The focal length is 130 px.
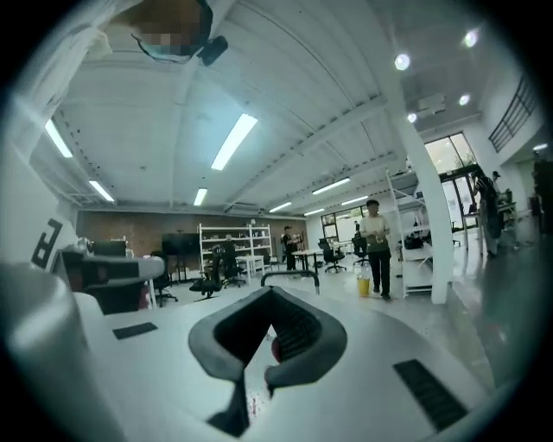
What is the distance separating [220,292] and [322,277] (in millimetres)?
2599

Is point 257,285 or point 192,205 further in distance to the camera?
point 192,205

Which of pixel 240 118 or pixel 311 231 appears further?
pixel 311 231

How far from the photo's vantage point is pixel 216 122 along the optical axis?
1.43m

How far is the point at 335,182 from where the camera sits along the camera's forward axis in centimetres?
317.8

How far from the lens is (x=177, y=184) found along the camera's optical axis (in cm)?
268.4

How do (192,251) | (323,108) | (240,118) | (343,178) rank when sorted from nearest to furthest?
(240,118) → (323,108) → (343,178) → (192,251)

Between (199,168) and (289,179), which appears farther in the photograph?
(289,179)

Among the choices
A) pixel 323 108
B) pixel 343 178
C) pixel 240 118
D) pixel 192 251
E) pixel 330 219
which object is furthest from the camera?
pixel 330 219

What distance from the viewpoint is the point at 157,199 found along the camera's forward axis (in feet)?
9.97

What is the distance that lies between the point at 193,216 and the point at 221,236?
1186 millimetres

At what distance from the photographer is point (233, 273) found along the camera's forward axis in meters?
3.23

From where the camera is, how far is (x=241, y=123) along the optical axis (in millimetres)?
1183

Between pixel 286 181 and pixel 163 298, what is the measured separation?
4.21 m

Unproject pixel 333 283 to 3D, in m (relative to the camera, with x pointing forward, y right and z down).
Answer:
(2.678, 1.290, 1.345)

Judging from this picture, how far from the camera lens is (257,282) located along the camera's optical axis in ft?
11.29

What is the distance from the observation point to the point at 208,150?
193.0 cm

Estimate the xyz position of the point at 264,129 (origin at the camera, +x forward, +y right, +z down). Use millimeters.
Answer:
(1715, -168, -1437)

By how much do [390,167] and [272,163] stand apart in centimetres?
326.3

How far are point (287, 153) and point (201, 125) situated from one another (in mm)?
1541

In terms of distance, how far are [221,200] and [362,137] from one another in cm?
417.1

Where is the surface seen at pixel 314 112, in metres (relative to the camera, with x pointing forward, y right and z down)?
(1.471, 0.534, -1.569)

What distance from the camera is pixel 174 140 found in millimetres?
1435
